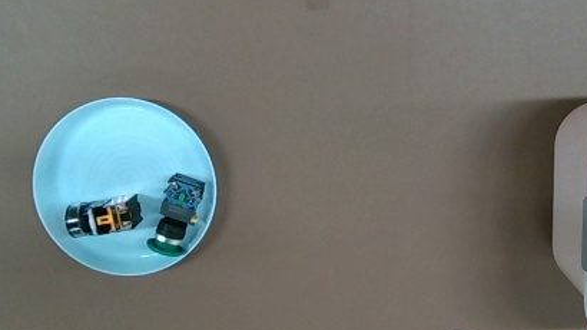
estimated width of the blue plate: 18.6 cm.
sensor-to-blue plate distance: 56.6 cm.
